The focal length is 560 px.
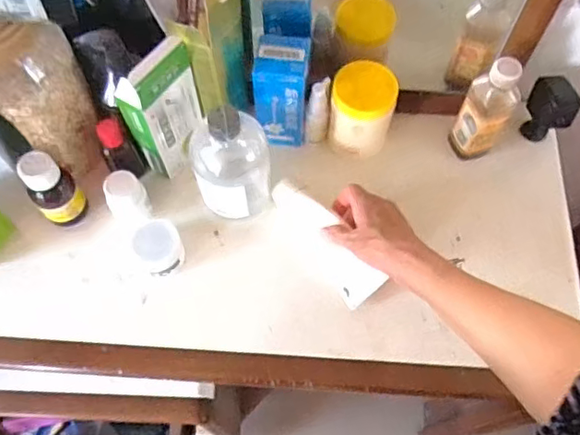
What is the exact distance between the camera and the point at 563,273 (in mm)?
614

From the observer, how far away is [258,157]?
56.4 cm

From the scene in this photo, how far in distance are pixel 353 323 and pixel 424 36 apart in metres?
0.45

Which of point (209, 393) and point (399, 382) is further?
point (209, 393)

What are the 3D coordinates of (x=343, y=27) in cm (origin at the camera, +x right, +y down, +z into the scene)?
(6.2, -22.0, 64.6)

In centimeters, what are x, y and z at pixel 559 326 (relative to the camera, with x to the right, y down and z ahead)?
(19.8, 8.0, 41.2)

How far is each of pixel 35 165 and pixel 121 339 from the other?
0.650 feet

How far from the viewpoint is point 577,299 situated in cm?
60.8

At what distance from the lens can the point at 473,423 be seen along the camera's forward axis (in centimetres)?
97.0

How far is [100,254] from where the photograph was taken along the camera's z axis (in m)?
0.62

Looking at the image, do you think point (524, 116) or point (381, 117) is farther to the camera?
point (524, 116)

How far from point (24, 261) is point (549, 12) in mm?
602

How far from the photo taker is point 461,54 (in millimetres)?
673

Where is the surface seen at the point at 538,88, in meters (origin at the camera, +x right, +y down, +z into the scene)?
(0.288, -0.149, 0.649)

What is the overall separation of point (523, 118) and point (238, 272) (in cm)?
39.7

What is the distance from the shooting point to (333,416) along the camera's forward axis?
1.25 m

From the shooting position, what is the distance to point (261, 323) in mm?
593

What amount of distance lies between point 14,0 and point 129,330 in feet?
1.09

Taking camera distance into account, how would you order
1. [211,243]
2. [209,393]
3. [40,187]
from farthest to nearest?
[209,393] > [211,243] > [40,187]

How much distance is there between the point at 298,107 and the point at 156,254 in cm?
22.0

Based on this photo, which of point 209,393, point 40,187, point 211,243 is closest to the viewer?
point 40,187

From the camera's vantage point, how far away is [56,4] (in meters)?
0.45

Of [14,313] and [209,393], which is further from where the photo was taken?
[209,393]
